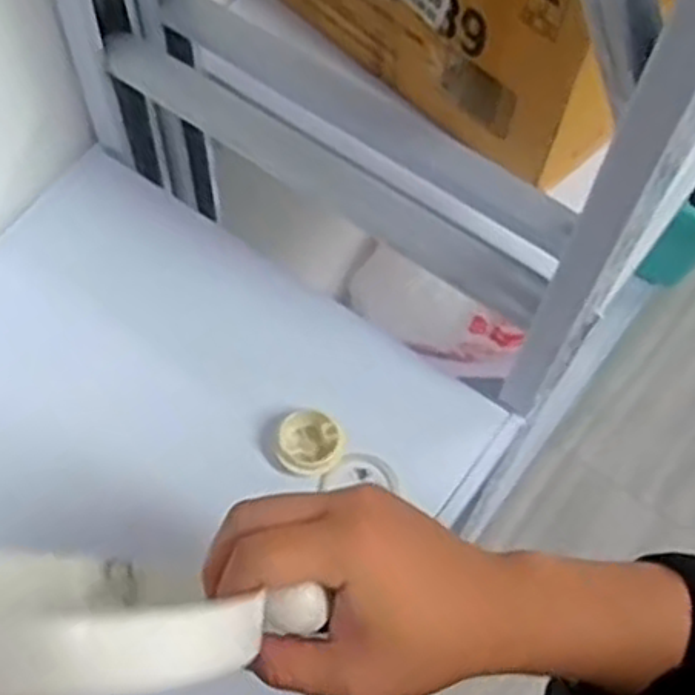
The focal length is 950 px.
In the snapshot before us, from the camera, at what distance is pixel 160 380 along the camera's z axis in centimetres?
76.4

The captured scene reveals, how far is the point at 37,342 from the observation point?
752 mm

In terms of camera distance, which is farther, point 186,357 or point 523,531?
point 523,531

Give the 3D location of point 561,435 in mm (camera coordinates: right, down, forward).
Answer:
(401, 170, 1790)

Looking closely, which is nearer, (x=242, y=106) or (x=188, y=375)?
(x=242, y=106)

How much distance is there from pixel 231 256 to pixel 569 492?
46.60 inches

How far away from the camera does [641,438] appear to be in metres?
1.73

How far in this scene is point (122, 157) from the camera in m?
0.78

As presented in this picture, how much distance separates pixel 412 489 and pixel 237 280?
22.0 cm

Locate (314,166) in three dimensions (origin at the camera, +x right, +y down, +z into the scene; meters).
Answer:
(-0.023, -0.121, 0.662)

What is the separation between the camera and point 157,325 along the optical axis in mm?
766

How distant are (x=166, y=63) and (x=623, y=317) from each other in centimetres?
123.7

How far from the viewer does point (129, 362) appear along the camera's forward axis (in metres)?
0.76

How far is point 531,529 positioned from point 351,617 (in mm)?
1461

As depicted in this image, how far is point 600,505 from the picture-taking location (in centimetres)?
175.7

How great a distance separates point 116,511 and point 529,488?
3.753ft

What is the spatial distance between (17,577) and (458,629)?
206mm

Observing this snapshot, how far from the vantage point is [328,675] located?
0.37m

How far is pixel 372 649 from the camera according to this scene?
0.37 meters

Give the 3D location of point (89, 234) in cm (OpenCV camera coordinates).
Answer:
(-20.5, -8.8, 76.1)

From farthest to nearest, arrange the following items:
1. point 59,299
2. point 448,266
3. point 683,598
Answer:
point 59,299 > point 448,266 > point 683,598

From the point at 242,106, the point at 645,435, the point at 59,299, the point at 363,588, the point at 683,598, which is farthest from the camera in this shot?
the point at 645,435

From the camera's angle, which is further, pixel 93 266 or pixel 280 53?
pixel 93 266
